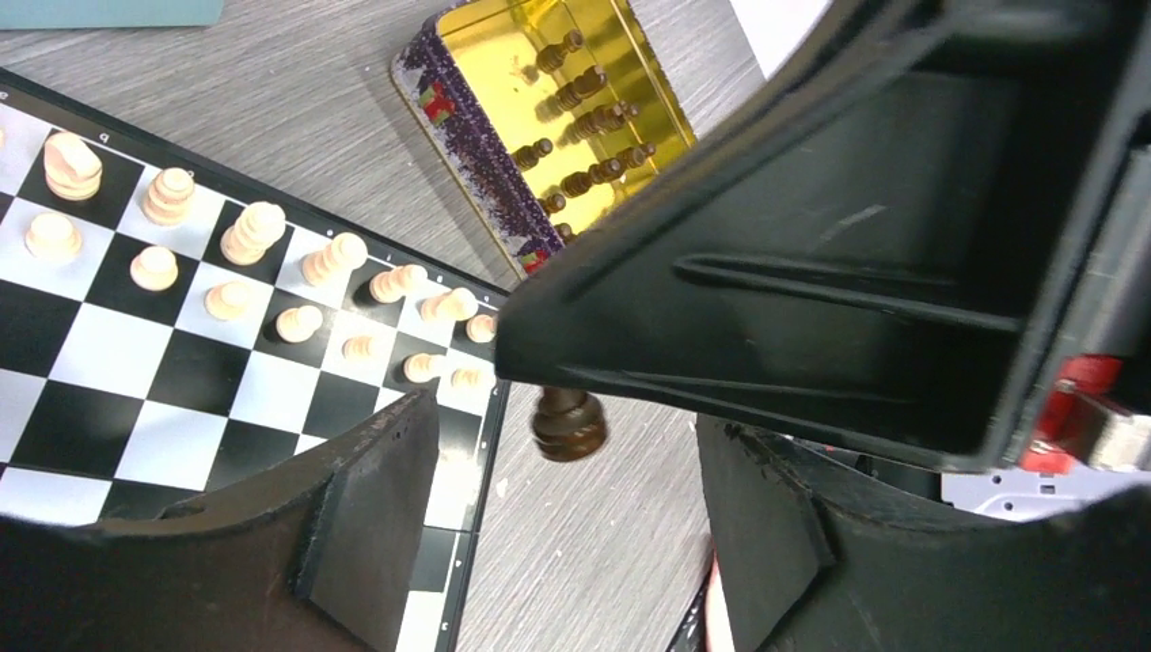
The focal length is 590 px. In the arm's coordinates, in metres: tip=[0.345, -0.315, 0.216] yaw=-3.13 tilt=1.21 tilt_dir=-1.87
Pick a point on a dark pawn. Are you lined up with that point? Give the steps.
Dark pawn: at (569, 427)
Going straight down, the gripper lands at: (565, 399)
Offset right in the picture ≈ -0.025 m
Offset up in the picture ≈ -0.010 m
Picture right, in the arm's axes = (cos(yaw), sin(yaw)) = (cos(-3.13), sin(-3.13)) = (-1.000, -0.012)
Picture up, in the arm's axes = (-sin(yaw), cos(yaw)) = (0.012, -1.000)
Move = offset right · picture right + offset up · picture up = -0.025 · (-1.000, -0.012) + (-0.010) · (0.012, -1.000) = (0.025, 0.010) m
Target = tip + move = (0.345, -0.315) + (0.025, 0.010) = (0.370, -0.305) m
Distance to move = √(0.025² + 0.010²) = 0.027 m
Lined up (within 0.02 m)? 0.027 ≥ 0.02, so no
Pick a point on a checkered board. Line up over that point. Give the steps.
Checkered board: at (162, 400)
Going straight down, the gripper lands at: (565, 399)
Offset right in the picture ≈ -0.074 m
Offset up in the picture ≈ 0.010 m
Picture right, in the arm's axes = (cos(yaw), sin(yaw)) = (cos(-3.13), sin(-3.13)) = (-1.000, -0.012)
Picture up, in the arm's axes = (-sin(yaw), cos(yaw)) = (0.012, -1.000)
Move = offset right · picture right + offset up · picture up = -0.074 · (-1.000, -0.012) + 0.010 · (0.012, -1.000) = (0.074, -0.009) m
Target = tip + move = (0.345, -0.315) + (0.074, -0.009) = (0.419, -0.324) m
Distance to move = √(0.074² + (-0.009)²) = 0.075 m
Lined up already (within 0.02 m)? 0.075 ≥ 0.02, so no
